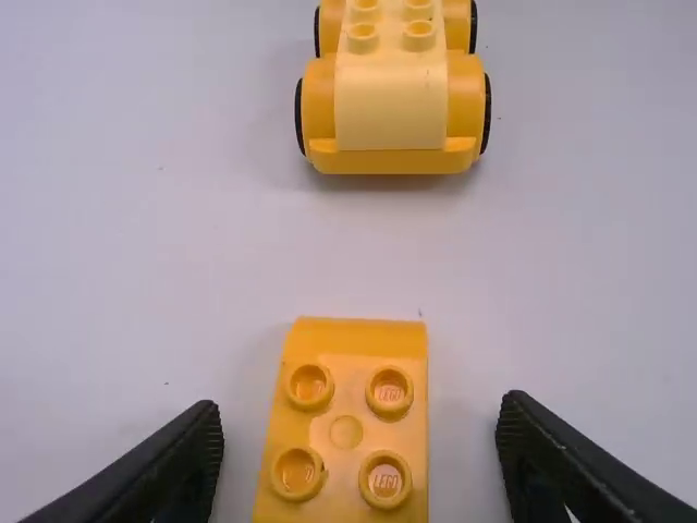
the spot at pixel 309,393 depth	9cm
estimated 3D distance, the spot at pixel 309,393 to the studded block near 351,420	1cm
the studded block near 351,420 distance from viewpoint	8cm
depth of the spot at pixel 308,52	19cm
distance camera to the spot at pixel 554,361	11cm
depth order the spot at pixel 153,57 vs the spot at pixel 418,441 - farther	The spot at pixel 153,57
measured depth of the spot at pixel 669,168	14cm
